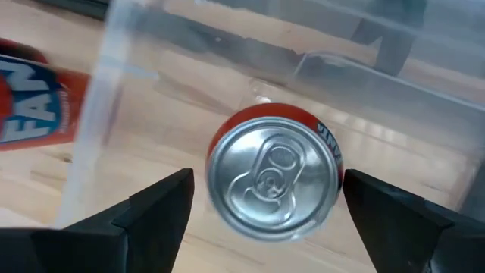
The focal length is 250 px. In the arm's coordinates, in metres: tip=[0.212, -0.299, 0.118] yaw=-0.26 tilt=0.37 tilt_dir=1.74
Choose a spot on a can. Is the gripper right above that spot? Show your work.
Can: pixel (275, 166)
Spot straight below the gripper: (269, 180)
Gap right in the picture ≈ 0.003 m
Gap up in the picture ≈ 0.008 m
Picture right, in the arm's axes = (cos(yaw), sin(yaw)) = (cos(-0.26), sin(-0.26)) = (0.966, -0.257)
Picture up, in the arm's axes = (-sin(yaw), cos(yaw)) = (0.257, 0.966)
Move = gap right * picture right + gap up * picture up = 0.003 * (0.966, -0.257) + 0.008 * (0.257, 0.966) = (0.005, 0.007) m
New position = tip + move = (0.212, -0.299) + (0.005, 0.007) = (0.217, -0.292) m
Distance to move = sqrt(0.005^2 + 0.007^2) = 0.009 m
Lined up (within 0.02 m)? 0.009 < 0.02, so yes
